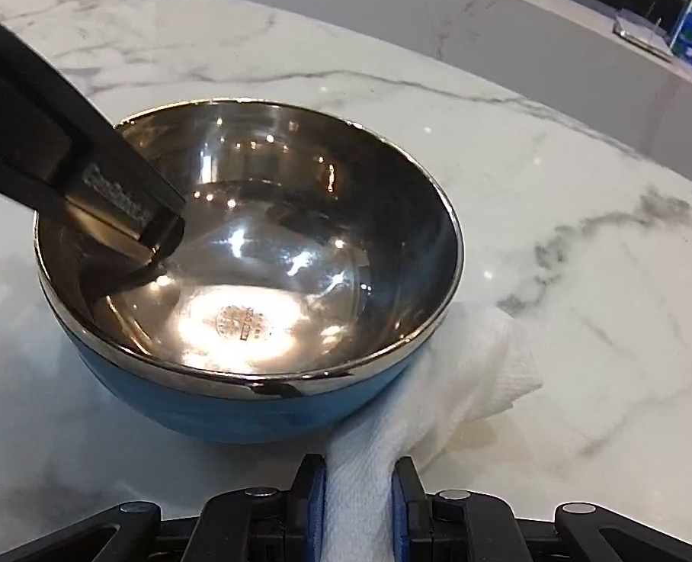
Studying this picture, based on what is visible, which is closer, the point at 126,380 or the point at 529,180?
the point at 126,380

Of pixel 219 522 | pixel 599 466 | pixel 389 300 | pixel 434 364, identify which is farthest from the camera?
pixel 599 466

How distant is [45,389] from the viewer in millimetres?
186

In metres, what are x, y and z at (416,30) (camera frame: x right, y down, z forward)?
(0.172, -0.631, 1.329)

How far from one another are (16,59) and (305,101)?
30.7 centimetres

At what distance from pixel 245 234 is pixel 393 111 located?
216mm

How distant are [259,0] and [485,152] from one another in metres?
1.322

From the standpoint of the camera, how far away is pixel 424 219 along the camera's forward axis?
0.174 m

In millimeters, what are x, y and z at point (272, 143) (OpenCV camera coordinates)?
(-26, -49, 199)

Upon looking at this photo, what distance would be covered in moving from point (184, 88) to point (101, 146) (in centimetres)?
29.2

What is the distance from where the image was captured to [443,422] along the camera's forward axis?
147 mm

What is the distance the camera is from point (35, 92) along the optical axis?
0.075m

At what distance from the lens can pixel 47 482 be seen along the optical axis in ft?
0.532

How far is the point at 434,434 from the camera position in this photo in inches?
5.68

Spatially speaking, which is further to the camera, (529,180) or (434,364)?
(529,180)

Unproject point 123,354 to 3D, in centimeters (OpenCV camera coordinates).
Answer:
(-4.5, 1.4, 10.9)

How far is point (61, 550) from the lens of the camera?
0.230 ft

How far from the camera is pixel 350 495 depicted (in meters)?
0.122

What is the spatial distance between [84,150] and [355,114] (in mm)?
295

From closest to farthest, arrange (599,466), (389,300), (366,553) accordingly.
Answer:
(366,553), (389,300), (599,466)

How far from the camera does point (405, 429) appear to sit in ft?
0.447

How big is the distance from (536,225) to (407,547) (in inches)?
10.05

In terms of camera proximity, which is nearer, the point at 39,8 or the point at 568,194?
the point at 568,194
